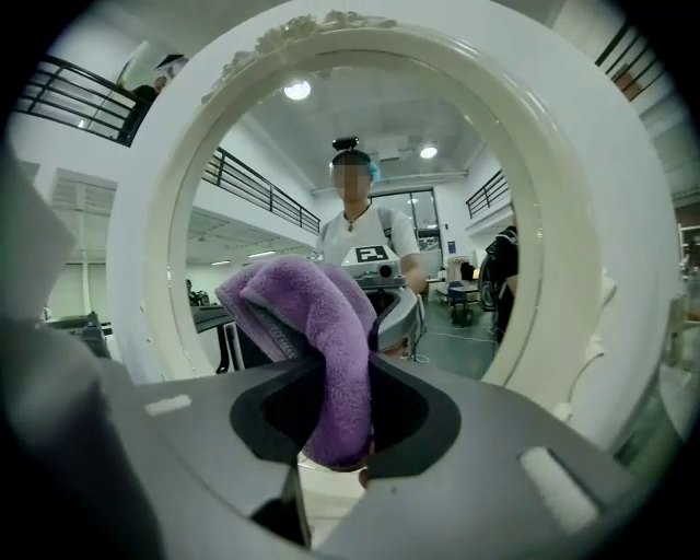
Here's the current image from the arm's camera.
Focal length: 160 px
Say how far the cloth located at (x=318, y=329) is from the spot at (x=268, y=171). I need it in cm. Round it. 473 cm
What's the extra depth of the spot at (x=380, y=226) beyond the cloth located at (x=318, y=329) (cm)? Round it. 51 cm
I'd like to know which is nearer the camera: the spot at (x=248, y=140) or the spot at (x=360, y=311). the spot at (x=360, y=311)
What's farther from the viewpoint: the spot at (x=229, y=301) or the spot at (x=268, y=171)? the spot at (x=268, y=171)
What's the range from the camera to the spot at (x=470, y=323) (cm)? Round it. 305 cm
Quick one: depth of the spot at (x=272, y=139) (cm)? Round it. 342 cm
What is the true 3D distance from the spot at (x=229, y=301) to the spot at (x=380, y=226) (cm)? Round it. 58 cm
